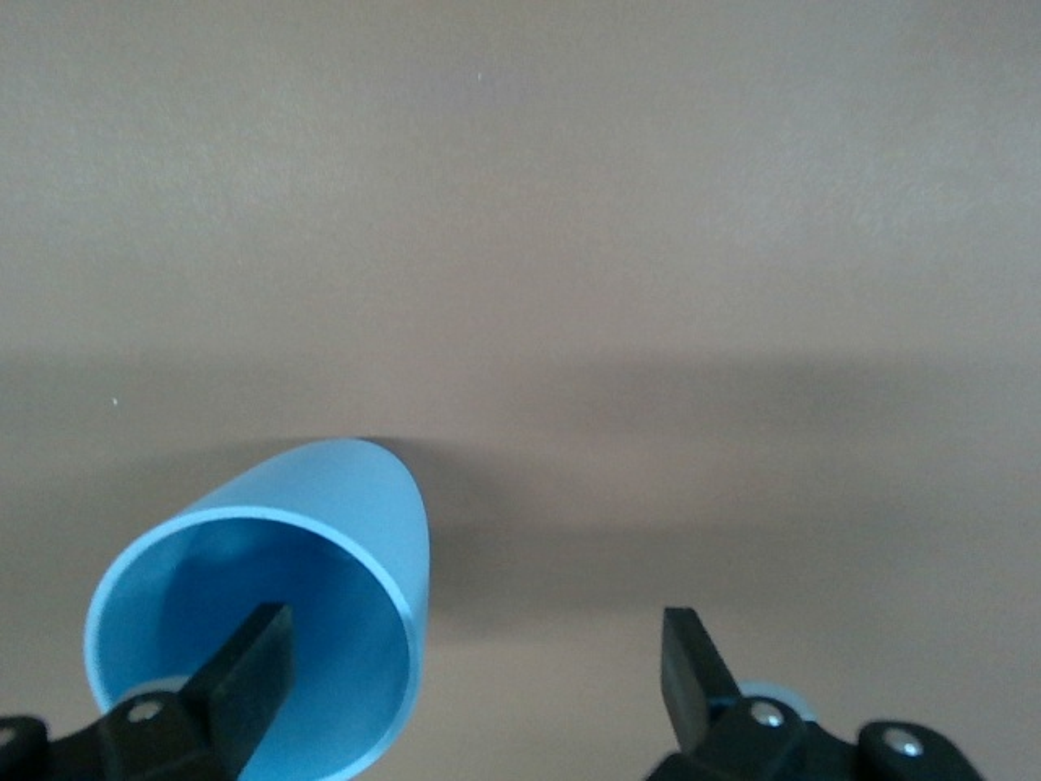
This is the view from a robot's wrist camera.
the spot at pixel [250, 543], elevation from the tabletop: 23 mm.
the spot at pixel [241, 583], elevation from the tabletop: 38 mm.
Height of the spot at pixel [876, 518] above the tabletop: 0 mm.
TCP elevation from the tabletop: 90 mm.
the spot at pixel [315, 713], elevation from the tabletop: 80 mm.
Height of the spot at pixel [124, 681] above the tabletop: 98 mm.
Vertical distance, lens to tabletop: 239 mm.
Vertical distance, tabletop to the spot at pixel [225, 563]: 39 mm.
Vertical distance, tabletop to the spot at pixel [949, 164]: 0 mm.
